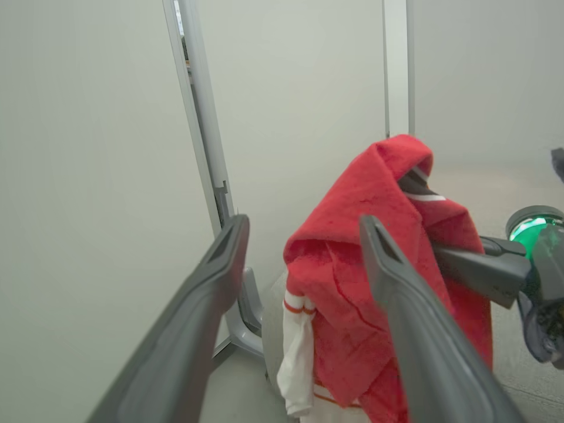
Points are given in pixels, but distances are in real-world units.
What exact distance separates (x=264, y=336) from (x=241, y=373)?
29.6 cm

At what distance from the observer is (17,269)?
1.565 feet

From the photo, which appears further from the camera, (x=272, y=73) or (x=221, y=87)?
(x=272, y=73)

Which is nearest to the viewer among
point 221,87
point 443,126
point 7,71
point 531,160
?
point 7,71

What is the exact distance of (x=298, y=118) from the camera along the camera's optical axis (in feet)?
3.045

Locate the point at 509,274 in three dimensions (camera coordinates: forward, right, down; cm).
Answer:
(13.3, 11.4, 3.2)

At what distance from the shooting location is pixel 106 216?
22.26 inches

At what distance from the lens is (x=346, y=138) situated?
116.5 cm

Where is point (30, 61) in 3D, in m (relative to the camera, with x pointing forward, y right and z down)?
(0.453, -0.385, -0.230)

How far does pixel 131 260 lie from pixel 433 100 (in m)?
1.133

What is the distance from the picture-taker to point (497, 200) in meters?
0.704

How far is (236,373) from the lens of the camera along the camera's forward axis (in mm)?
803

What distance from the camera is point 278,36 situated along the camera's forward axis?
81.1 centimetres

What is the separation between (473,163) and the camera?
1040 millimetres

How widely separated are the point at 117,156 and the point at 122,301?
28.5 centimetres

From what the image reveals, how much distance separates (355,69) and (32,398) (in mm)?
1326

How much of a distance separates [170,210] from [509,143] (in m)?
1.119

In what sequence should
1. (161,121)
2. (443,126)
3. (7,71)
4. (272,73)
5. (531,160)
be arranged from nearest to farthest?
(7,71)
(161,121)
(272,73)
(531,160)
(443,126)

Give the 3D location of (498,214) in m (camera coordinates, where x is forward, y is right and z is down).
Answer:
(0.632, 0.516, 0.007)

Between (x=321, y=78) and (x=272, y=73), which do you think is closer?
(x=272, y=73)

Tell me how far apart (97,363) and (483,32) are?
4.584 ft

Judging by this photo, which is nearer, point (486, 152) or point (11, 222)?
point (11, 222)

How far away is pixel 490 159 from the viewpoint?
0.994 metres
